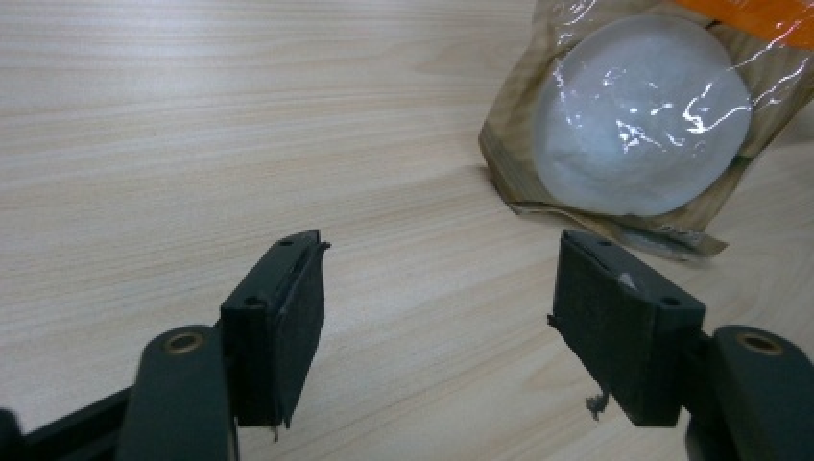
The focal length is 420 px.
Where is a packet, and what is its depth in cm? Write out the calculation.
Position in the image: (638, 116)
Edges: (482, 129), (780, 129)
Span in the image = 780 − 482 = 298 px
True span ≈ 12.7 cm
Depth = focal length × true span / span in the image = 420 × 12.7 / 298 = 17.9 cm
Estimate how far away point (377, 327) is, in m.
0.148
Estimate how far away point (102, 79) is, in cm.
17.2
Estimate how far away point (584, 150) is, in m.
0.186
